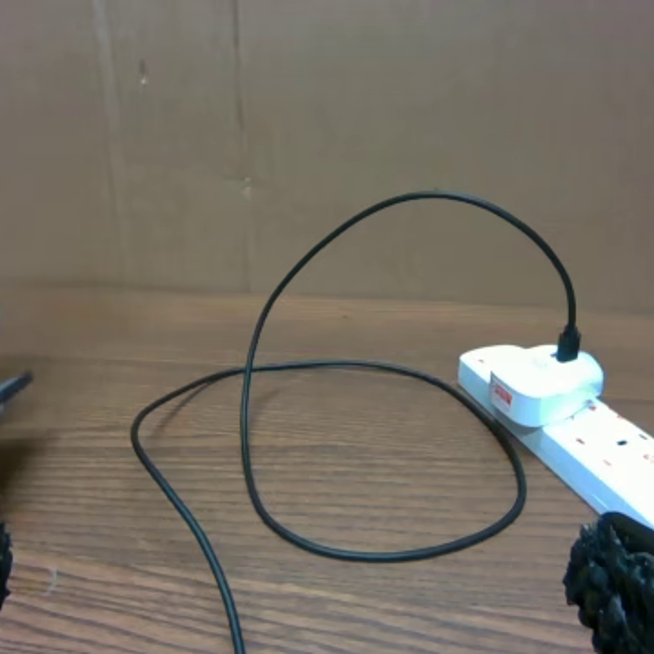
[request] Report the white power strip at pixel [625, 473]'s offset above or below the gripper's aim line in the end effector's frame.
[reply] Down by 0.142 m
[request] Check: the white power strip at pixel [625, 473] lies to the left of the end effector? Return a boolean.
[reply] False
